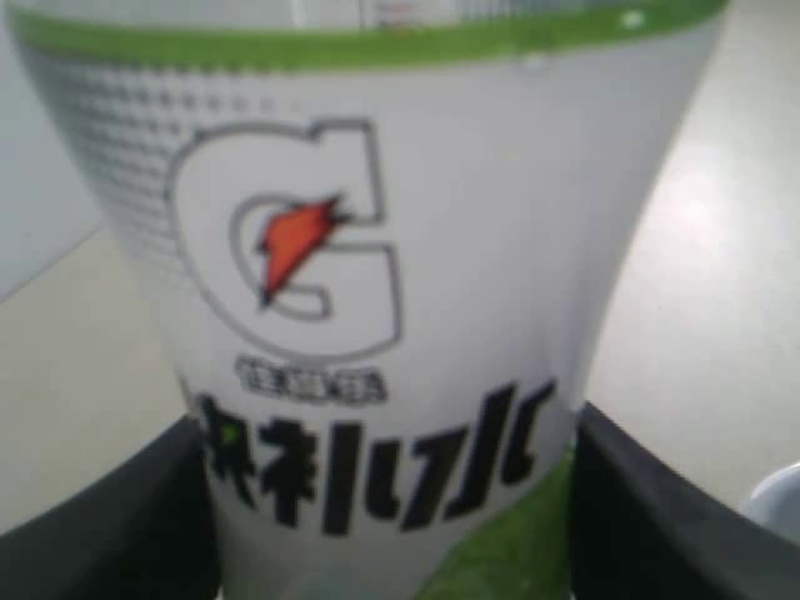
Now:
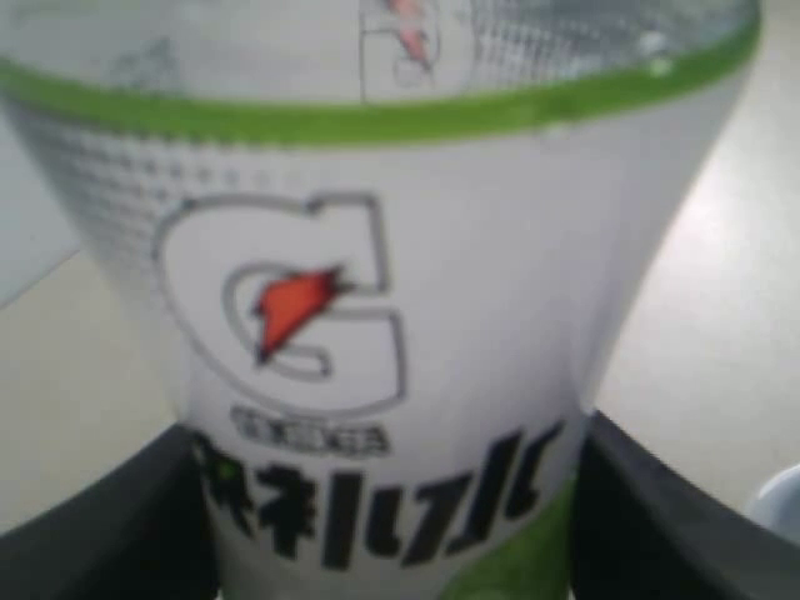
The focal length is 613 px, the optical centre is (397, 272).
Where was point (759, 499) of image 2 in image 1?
[754, 498]
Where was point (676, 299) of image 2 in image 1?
[674, 300]
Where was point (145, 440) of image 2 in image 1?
[146, 438]
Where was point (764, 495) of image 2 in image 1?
[759, 494]
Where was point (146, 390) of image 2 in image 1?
[147, 388]
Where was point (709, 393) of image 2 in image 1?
[706, 393]
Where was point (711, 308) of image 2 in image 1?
[709, 309]
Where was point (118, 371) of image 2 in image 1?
[119, 369]
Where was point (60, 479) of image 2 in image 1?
[62, 476]
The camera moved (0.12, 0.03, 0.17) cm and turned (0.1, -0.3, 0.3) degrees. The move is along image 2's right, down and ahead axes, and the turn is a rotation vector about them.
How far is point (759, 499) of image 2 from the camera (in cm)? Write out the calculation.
Match in image 1: (754, 498)
Lens distortion: small
Corrected for the turn = (754, 498) rotated by (-0.1, 0.3, -0.3) degrees = (760, 498)
Shift in x = 760 - 759 = 1 px, too small to triangulate
Depth: about 15.5 cm
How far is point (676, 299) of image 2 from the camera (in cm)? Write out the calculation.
Match in image 1: (674, 300)
Lens distortion: small
Corrected for the turn = (674, 300) rotated by (-0.1, 0.3, -0.3) degrees = (678, 300)
Shift in x = 678 - 676 = 2 px, too small to triangulate
Depth: about 22.3 cm
